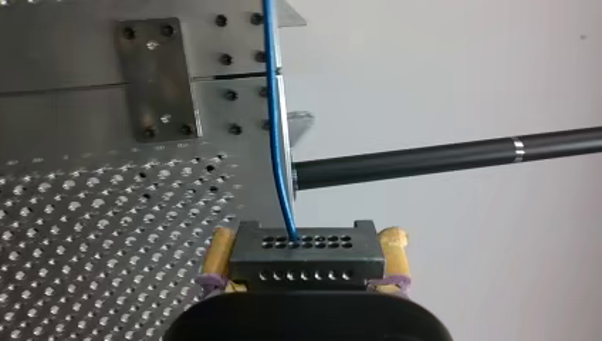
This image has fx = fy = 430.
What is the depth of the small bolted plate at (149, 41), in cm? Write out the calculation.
Physical size ≈ 9.7 cm
Opposite edges: (145, 20), (168, 140)
Size in pixels = sqrt((168 - 145)^2 + (140 - 20)^2) = 122 px
Depth = focal length * physical size / size in pixels = 430 * 9.7 / 122 = 34.2 cm
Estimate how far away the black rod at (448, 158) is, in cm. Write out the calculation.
Physical size ≈ 2.6 cm
Opposite edges: (447, 145), (450, 169)
Size in pixels = sqrt((450 - 447)^2 + (169 - 145)^2) = 24 px
Depth = focal length * physical size / size in pixels = 430 * 2.6 / 24 = 46.6 cm
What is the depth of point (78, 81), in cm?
35.1
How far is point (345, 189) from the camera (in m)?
0.456
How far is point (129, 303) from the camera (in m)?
0.414
